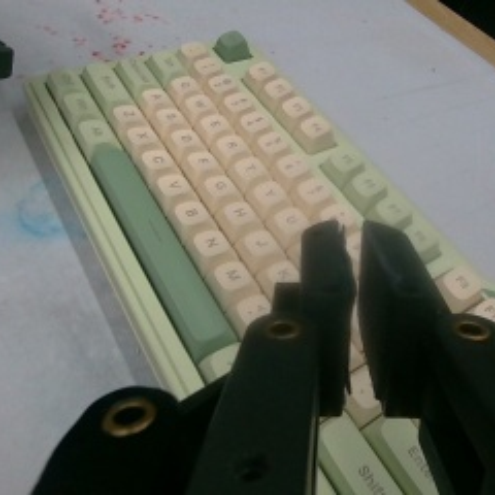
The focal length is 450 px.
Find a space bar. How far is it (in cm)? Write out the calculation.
Pixel: (180, 287)
Edge pixels: (140, 259), (176, 239)
Size in the image = √((176 − 140)² + (259 − 239)²) = 41 px
True size ≈ 1.7 cm
Distance from the camera = focal length × true size ÷ size in the image = 450 × 1.7 ÷ 41 = 18.7 cm
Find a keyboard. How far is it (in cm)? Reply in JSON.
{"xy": [205, 159], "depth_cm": 22.2}
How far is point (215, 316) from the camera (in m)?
0.172
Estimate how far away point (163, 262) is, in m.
0.182
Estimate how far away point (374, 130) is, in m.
0.322
